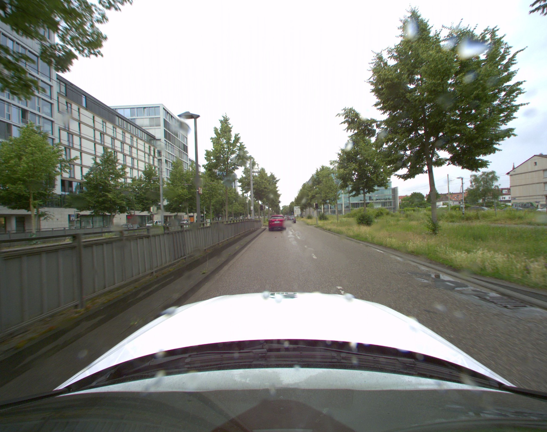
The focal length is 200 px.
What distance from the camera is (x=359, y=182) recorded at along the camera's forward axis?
2068 cm

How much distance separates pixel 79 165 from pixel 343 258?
54.3 m

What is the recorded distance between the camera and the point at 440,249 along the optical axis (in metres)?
6.69

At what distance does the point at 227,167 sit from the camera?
11.8 meters

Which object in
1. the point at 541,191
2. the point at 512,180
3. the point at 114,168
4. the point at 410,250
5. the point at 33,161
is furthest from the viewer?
the point at 512,180

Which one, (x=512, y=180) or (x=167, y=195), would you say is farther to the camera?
(x=512, y=180)

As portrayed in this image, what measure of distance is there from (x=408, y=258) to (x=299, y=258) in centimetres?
362

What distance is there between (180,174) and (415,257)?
30.6m

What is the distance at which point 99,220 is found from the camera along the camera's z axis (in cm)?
4472

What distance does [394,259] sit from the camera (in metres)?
6.89

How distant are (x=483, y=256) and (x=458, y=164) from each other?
313 inches

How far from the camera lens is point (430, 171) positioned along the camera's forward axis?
37.6 feet

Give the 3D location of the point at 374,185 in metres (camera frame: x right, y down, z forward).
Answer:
(9.87, -2.97, 20.90)

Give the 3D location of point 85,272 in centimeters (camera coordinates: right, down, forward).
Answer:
(-248, 74, 265)

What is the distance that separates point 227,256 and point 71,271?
15.5 feet

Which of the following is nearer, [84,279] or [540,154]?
[84,279]

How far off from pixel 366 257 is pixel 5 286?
7.82m

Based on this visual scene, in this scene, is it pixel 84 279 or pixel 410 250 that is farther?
pixel 410 250

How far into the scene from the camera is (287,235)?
51.2ft

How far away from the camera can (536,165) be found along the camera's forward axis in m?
46.5

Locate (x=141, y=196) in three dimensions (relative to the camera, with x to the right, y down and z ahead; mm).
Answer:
(-25734, -3463, 38801)

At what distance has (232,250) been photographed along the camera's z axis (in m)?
8.50

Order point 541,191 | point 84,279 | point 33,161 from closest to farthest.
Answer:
point 84,279 < point 33,161 < point 541,191
